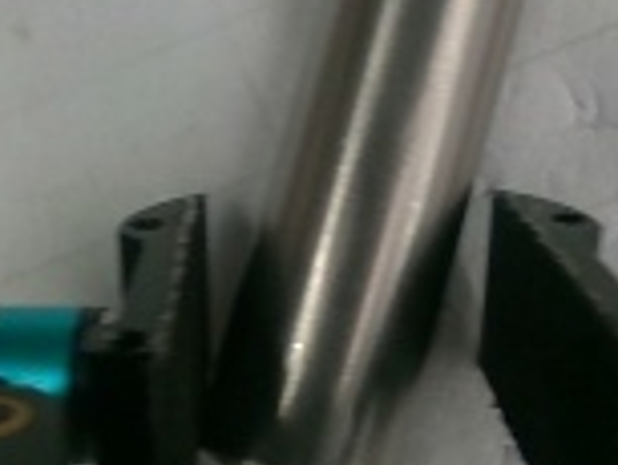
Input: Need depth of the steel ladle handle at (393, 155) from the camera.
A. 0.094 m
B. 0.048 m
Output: A.
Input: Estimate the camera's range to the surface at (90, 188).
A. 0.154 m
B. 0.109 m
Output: B.
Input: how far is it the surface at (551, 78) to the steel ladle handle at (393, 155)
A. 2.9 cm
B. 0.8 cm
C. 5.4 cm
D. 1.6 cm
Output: A.
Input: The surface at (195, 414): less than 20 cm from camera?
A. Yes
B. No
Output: A.
